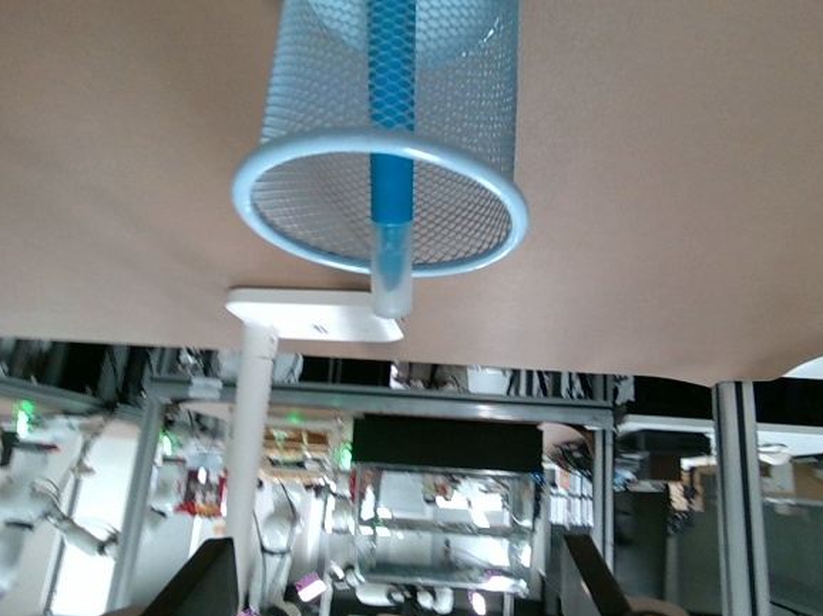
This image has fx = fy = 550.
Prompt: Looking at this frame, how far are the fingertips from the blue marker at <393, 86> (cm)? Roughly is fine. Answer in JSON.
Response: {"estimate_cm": 13}

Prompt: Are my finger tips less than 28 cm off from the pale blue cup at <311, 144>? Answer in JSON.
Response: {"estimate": true}

